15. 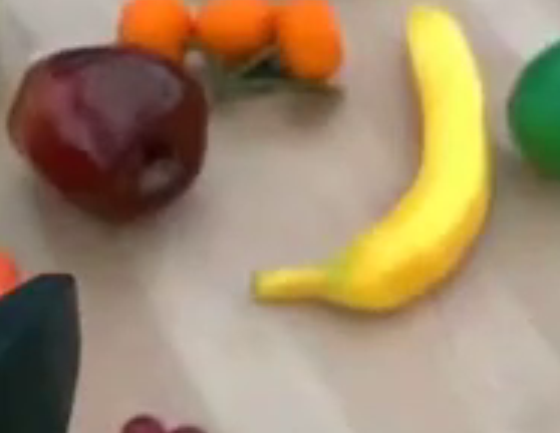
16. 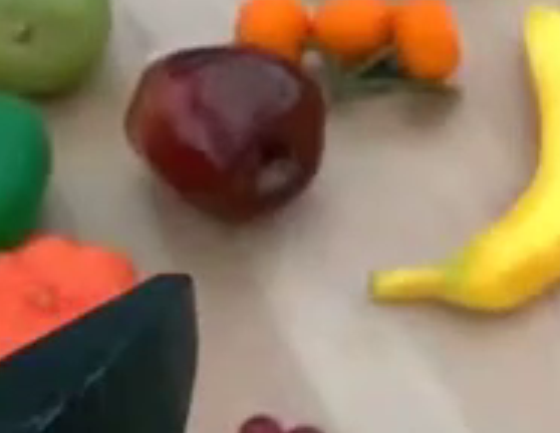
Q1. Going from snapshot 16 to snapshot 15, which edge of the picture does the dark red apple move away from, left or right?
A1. right

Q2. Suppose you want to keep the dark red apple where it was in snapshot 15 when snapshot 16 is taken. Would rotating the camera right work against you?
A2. no

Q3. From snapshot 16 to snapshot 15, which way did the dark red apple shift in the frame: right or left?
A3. left

